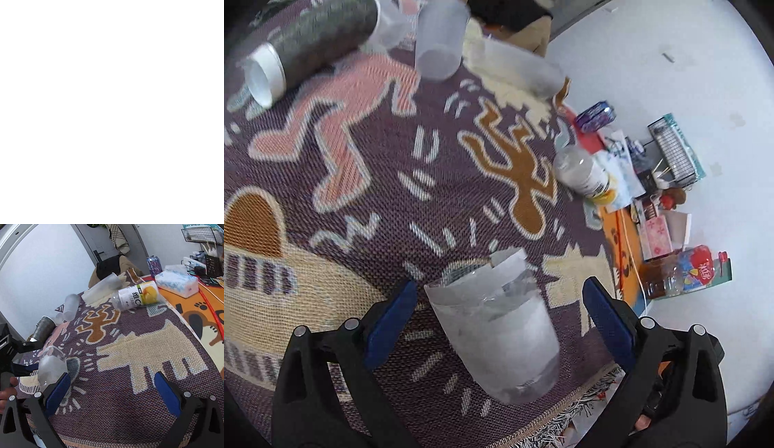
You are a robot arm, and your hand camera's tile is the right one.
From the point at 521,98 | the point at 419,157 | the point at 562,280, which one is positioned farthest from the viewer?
the point at 521,98

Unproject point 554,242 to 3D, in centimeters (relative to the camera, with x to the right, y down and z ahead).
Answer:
(7.1, 2.6, 26.1)

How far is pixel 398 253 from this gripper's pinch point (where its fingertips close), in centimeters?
7.2

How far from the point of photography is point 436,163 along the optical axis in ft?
0.60

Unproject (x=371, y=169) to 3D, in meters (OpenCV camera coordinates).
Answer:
(-0.099, -0.040, 0.139)

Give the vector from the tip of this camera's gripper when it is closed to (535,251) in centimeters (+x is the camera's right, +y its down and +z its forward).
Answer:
(4.0, -0.2, 10.0)

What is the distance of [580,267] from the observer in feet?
0.93

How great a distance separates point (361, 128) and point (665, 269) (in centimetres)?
69.8

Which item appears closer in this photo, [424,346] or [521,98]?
[424,346]

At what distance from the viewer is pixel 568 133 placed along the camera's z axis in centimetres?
42.3

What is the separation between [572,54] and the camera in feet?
3.60

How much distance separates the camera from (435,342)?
0.13 metres

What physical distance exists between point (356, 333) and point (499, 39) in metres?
0.96

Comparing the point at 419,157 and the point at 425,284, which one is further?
the point at 419,157

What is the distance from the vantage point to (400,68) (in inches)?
7.29

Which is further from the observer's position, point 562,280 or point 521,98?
point 521,98

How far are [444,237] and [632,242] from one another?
0.57 m

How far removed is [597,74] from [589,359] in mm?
1403

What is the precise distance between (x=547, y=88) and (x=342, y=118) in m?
0.37

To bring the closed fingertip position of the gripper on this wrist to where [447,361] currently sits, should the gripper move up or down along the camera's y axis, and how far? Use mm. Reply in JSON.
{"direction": "down", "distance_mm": 72}

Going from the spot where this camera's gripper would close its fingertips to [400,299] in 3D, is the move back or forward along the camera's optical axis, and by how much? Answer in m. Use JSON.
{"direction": "back", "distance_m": 0.038}

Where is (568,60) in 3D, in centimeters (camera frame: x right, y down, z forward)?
(49.3, -114.1, 113.3)

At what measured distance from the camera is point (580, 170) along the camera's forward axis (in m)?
0.28

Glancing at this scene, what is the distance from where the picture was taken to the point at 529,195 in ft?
0.84

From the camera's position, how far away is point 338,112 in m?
0.13

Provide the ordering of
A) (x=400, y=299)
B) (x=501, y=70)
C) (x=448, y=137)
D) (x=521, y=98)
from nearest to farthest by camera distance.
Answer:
(x=400, y=299) → (x=448, y=137) → (x=501, y=70) → (x=521, y=98)

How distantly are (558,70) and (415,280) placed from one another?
43.2cm
